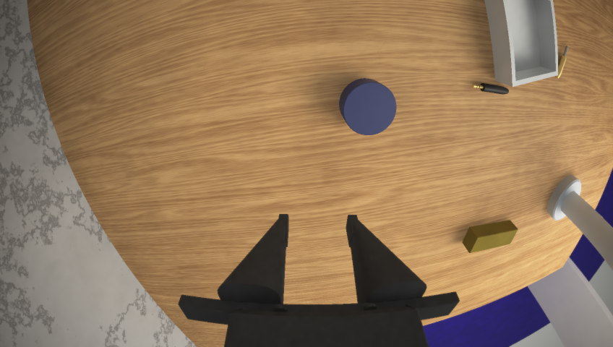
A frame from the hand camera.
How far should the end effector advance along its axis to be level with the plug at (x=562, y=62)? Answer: 0.132 meters
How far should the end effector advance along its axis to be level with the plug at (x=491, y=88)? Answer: 0.121 meters
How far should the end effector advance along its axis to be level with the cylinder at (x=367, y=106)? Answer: 0.101 meters
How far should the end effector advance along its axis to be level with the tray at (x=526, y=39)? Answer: 0.132 meters
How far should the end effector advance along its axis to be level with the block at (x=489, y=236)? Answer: 0.103 meters
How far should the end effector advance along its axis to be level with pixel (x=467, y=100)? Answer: 0.129 meters
